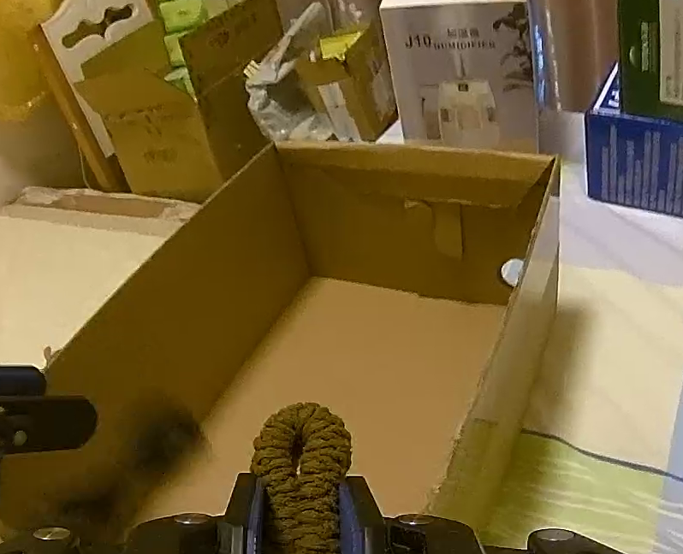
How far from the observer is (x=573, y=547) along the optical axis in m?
0.083

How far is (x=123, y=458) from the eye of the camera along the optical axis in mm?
363

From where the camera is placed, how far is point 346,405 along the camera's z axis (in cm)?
42.1

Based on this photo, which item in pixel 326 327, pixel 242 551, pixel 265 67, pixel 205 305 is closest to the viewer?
pixel 242 551

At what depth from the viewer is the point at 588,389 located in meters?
0.392

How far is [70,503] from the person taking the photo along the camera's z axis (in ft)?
1.068

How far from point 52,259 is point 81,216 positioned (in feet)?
0.506

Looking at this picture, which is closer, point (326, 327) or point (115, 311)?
point (115, 311)

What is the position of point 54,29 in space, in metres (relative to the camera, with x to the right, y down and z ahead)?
(-0.635, -0.577, 1.268)

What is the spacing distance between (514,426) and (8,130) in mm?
1592

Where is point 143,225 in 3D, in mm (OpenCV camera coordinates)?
(-406, -111, 1272)

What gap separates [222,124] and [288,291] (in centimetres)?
81.2

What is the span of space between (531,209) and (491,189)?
0.029m

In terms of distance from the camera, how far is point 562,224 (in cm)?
53.7

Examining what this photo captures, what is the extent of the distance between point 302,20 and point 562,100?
2.404ft

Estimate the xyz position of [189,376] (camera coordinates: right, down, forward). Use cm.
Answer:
(-10.1, 6.6, 41.3)

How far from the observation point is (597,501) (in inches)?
12.89

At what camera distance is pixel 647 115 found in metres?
0.481

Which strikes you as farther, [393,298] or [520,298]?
[393,298]

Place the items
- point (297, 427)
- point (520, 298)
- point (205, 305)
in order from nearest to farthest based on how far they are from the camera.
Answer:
point (297, 427) → point (520, 298) → point (205, 305)

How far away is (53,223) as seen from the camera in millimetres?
1380

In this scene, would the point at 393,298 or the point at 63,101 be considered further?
the point at 63,101

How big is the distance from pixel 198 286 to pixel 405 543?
1.102 feet
